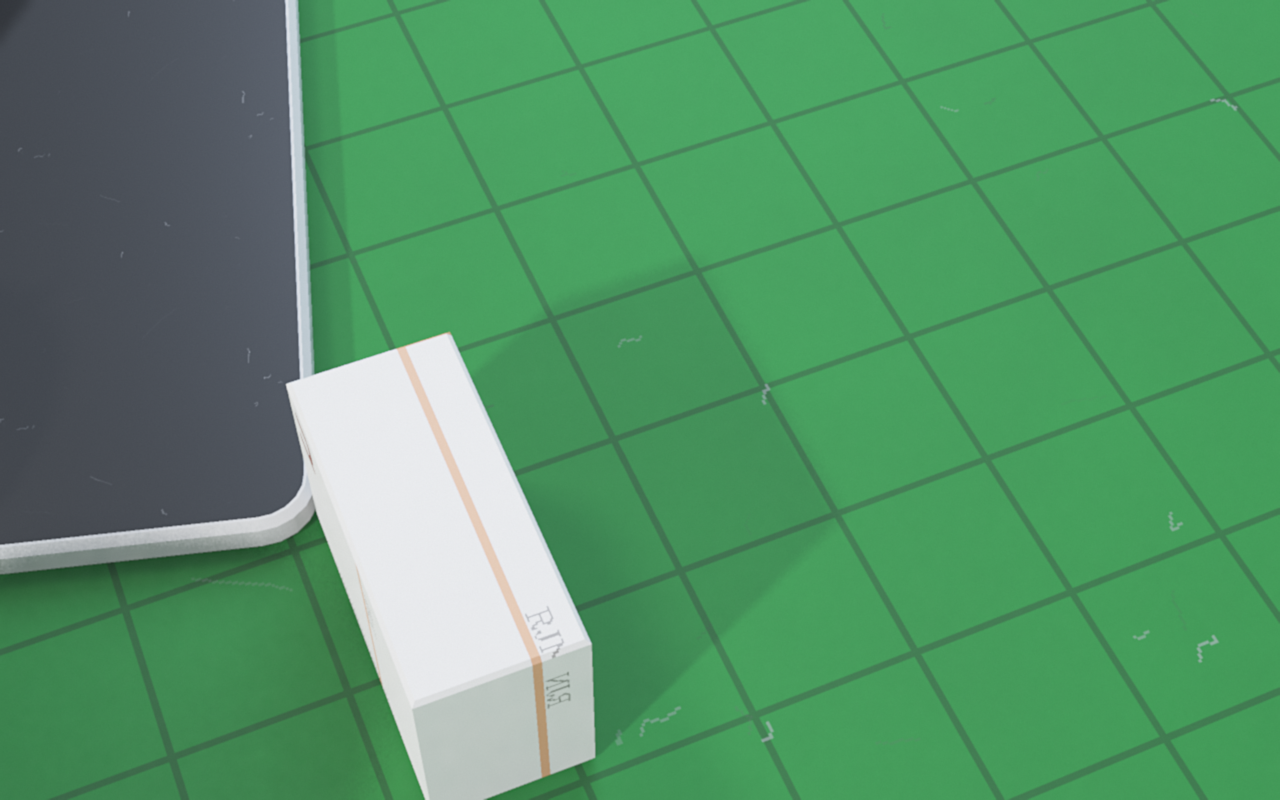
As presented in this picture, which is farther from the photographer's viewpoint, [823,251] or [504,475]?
[823,251]

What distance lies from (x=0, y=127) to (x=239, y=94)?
0.050m

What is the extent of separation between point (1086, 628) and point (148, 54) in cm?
23.2

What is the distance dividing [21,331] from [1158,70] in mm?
249

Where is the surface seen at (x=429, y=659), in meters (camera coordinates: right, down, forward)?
(-0.033, 0.040, 0.308)

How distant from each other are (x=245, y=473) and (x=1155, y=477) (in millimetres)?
171

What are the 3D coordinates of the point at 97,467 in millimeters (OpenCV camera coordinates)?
(-101, 13, 369)

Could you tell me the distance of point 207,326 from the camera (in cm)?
38.9

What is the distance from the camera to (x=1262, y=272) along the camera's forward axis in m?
0.409

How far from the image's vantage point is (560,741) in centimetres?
33.3

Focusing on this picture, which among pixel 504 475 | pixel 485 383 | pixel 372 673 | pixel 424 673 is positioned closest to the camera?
pixel 424 673

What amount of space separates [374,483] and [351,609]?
4.3 centimetres

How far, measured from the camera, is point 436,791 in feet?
1.080

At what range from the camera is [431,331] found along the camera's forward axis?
399 millimetres

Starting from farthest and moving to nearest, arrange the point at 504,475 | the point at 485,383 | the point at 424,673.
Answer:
the point at 485,383 > the point at 504,475 > the point at 424,673

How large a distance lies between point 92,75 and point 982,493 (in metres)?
0.209

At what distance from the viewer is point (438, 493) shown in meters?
0.326

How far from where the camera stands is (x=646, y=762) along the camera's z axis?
344 mm

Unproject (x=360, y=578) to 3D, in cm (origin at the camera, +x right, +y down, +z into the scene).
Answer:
(-4.5, 2.9, 32.0)

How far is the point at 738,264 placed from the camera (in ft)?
1.343

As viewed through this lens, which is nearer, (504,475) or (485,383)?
(504,475)

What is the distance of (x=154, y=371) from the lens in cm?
38.3

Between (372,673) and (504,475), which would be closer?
(504,475)
